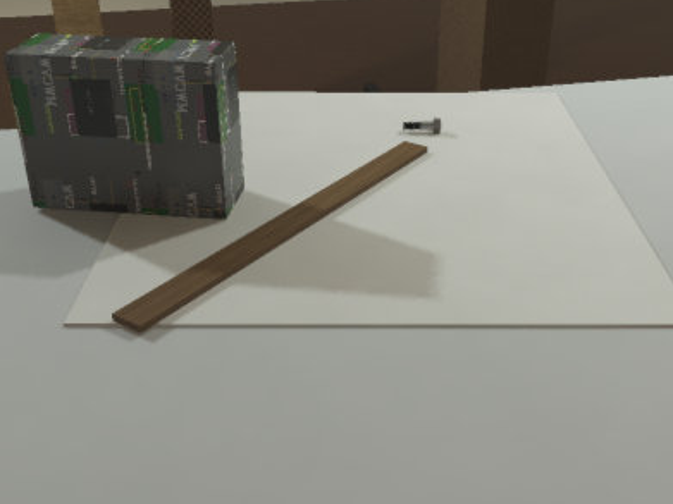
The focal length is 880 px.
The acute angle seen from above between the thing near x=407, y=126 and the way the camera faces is 89 degrees.
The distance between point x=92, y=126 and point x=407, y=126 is 211 millimeters.
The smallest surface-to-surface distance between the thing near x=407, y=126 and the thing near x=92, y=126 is 129 millimeters.
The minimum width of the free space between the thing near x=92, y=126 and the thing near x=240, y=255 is 24 millimeters.
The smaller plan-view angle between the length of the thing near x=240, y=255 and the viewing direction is 35 degrees.
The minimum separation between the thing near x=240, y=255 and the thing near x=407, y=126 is 21 millimeters.
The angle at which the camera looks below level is 29 degrees.
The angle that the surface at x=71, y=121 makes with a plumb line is 0 degrees.
